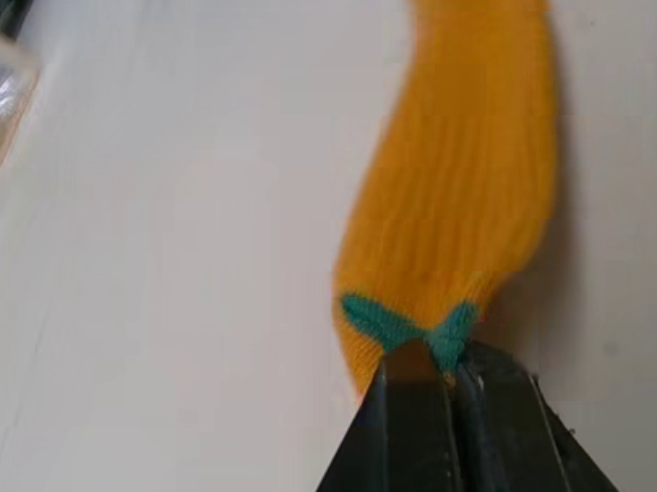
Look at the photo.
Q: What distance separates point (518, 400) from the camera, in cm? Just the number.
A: 7.2
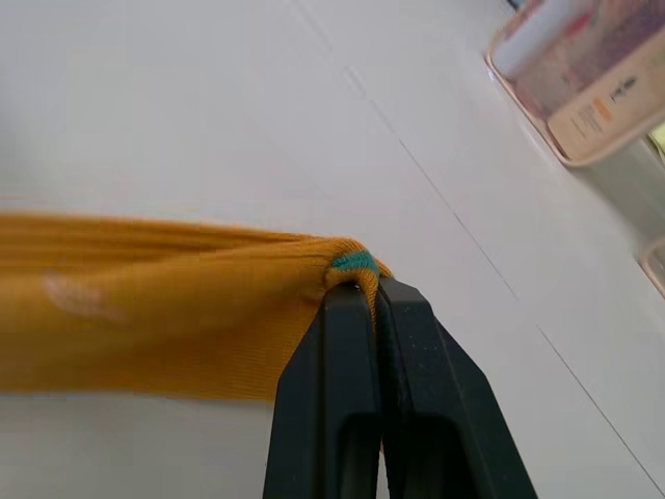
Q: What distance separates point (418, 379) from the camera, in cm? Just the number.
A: 6.1
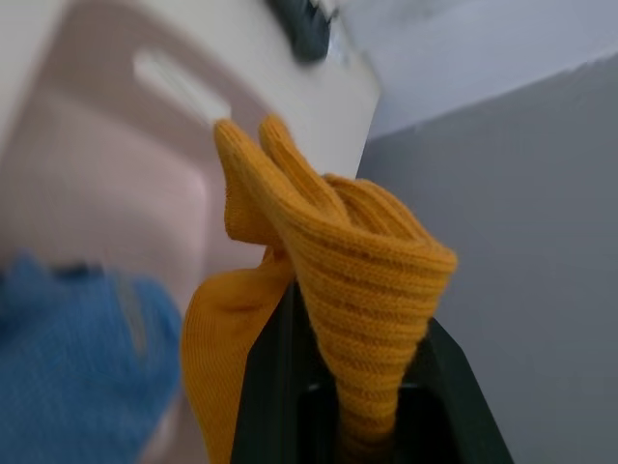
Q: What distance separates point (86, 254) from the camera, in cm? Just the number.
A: 21.5
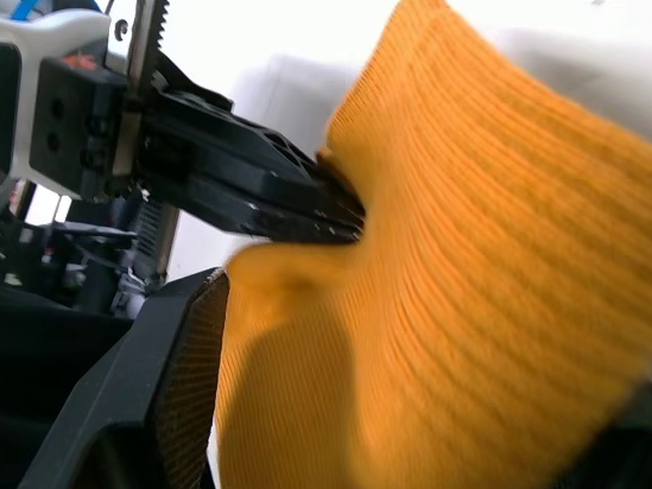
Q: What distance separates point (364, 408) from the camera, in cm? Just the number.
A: 6.9
